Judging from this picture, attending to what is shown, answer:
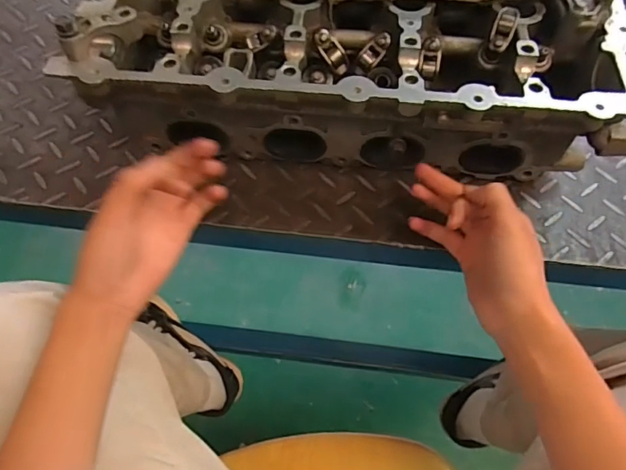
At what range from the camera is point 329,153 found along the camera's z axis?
1.540 ft

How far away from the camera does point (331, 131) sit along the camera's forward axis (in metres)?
0.45

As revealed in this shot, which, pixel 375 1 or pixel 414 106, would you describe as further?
pixel 375 1

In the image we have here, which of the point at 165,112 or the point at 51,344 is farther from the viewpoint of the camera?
the point at 165,112

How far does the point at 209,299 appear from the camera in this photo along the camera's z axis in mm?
1162

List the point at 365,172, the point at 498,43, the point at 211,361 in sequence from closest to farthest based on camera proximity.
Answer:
the point at 498,43
the point at 365,172
the point at 211,361

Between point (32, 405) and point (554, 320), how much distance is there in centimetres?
37.2

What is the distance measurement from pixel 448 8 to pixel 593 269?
0.27m

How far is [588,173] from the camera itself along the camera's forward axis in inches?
19.34

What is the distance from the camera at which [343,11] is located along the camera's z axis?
43.7 cm

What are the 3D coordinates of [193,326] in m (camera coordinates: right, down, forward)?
(-0.217, 0.165, 0.896)

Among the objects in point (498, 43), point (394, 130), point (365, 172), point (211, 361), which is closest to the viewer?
point (498, 43)

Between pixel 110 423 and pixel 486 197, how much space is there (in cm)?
34.3

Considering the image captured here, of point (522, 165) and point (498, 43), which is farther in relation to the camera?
point (522, 165)

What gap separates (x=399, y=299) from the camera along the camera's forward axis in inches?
43.72

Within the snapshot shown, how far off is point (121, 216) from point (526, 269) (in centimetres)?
29.2

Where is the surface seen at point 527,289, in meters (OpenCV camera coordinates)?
(0.154, 0.039, 0.349)

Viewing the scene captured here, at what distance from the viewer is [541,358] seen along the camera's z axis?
0.35 m

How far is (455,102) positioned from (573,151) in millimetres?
175

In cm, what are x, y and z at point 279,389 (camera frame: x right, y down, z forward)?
(-7.2, 33.1, 105.9)

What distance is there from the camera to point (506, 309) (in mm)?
356

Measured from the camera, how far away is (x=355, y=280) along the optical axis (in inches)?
45.72

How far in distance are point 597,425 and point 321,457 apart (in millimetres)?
344
